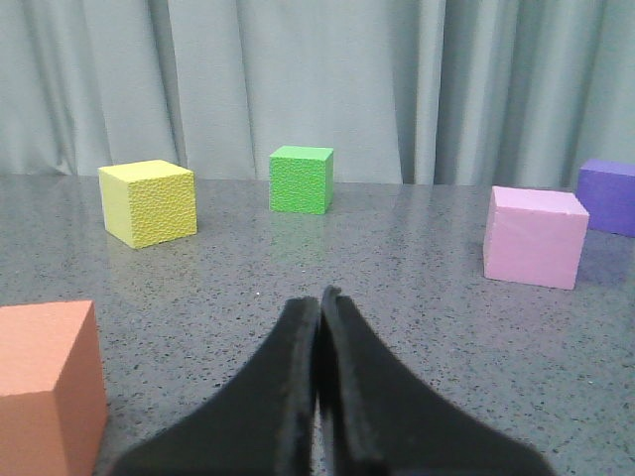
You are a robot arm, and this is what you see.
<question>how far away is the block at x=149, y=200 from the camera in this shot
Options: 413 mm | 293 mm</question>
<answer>413 mm</answer>
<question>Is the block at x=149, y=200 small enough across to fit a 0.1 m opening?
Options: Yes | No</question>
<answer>Yes</answer>
